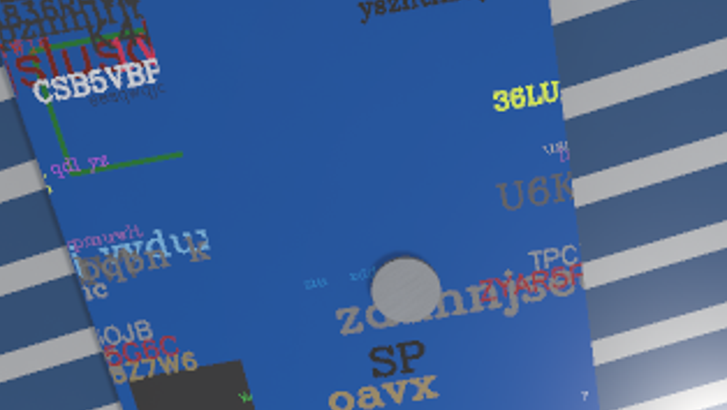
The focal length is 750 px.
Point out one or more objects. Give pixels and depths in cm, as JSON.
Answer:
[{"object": "book", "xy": [290, 191], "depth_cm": 22.6}, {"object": "coin", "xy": [406, 290], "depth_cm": 23.0}]

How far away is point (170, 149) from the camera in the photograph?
0.738ft

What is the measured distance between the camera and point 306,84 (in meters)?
0.217

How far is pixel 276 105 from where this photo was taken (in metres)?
0.220

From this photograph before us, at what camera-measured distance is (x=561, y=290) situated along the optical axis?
0.230 m

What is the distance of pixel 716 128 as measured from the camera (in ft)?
0.746

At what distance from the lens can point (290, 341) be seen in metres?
0.239

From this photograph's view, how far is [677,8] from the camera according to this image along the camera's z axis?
21.9 cm
